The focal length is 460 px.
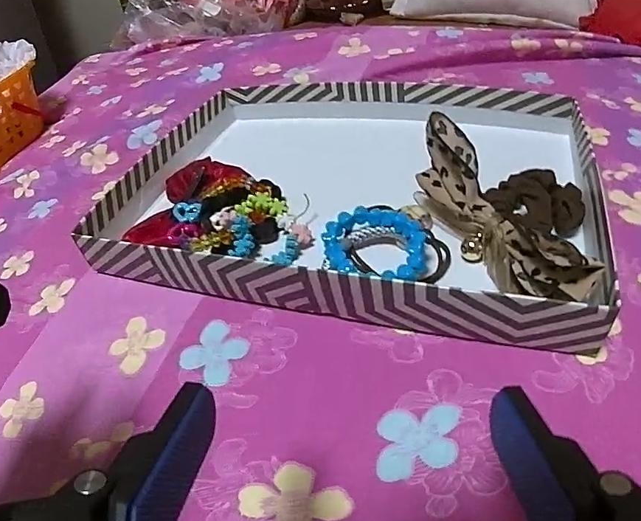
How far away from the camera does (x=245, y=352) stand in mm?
228

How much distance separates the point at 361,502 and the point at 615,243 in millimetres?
211

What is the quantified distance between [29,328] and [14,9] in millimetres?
1390

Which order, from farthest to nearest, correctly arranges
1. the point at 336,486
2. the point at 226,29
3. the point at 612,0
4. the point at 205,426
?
the point at 226,29, the point at 612,0, the point at 336,486, the point at 205,426

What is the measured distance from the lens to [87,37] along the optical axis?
4.716ft

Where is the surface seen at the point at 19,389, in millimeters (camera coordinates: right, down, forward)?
(-195, 80, 235)

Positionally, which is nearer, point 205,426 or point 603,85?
point 205,426

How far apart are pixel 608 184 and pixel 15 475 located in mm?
427

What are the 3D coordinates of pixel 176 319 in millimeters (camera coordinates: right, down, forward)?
(-85, 34, 254)

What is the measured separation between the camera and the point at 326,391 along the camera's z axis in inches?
8.00

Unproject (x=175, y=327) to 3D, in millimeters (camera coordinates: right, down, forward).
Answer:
(-84, 38, 250)

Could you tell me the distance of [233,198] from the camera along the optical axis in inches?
12.40

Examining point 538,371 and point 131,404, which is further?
point 131,404

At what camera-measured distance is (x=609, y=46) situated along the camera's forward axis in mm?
460

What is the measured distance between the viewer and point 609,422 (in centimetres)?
15.9

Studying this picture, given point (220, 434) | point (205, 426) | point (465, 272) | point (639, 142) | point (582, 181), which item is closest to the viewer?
point (205, 426)

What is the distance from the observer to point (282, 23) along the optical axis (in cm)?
84.5

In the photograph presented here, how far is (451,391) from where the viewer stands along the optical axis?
19.0 cm

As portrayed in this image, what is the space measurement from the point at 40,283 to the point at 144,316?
0.421 ft

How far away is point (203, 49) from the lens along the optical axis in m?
0.739

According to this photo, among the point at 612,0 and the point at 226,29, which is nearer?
the point at 612,0

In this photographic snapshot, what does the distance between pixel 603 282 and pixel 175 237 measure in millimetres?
253

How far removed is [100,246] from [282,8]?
0.788 m
